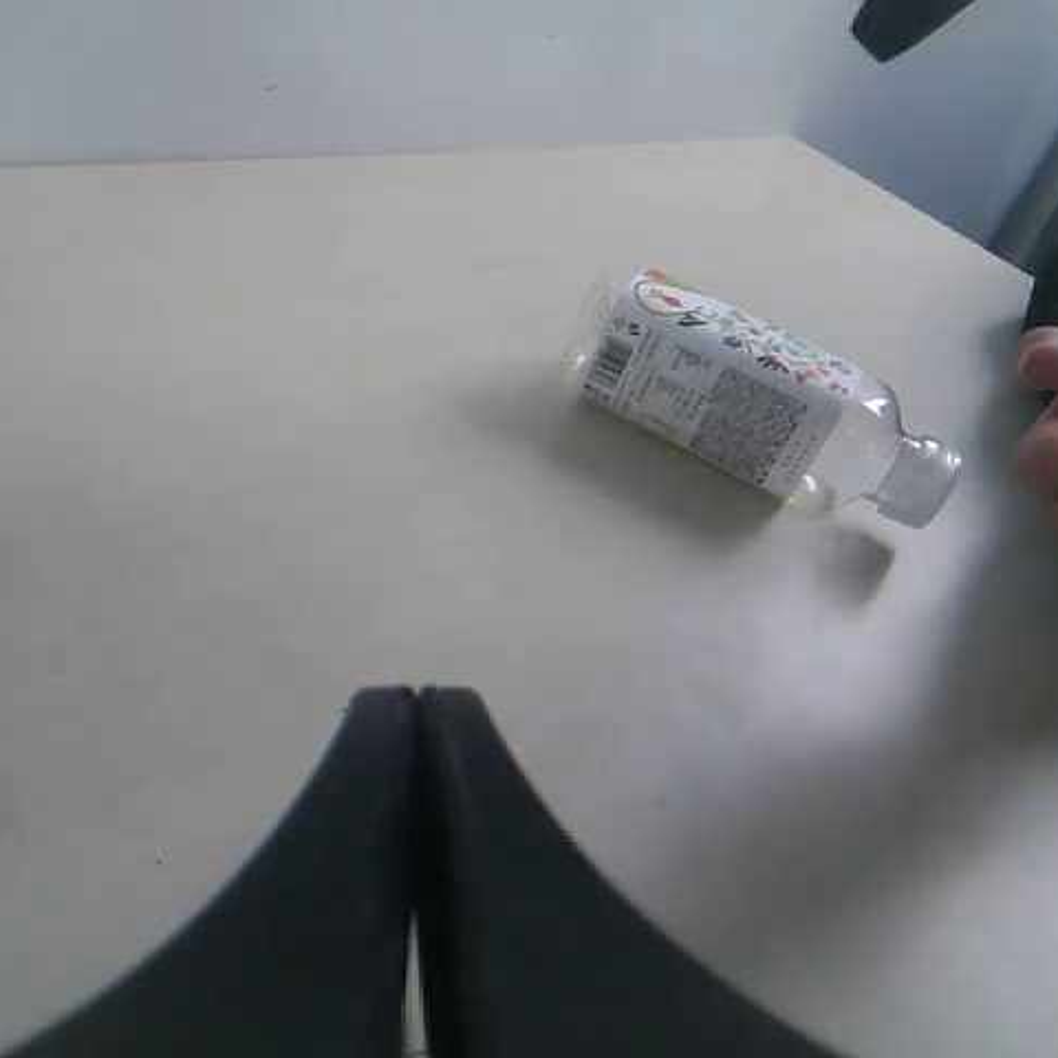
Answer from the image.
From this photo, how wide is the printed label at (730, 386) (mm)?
~66 millimetres
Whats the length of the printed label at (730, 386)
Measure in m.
~0.109 metres
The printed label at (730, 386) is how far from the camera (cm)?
~48.4 centimetres
